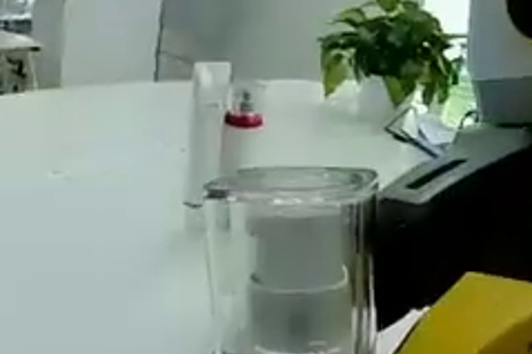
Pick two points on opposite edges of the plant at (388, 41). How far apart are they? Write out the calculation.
Real span ≈ 31.3 cm
Edges: (331, 32), (448, 51)
Span in pixels = √((448 − 331)² + (51 − 32)²) = 119 px
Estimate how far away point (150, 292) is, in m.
0.40
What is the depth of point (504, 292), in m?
0.08
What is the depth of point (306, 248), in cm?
7.5
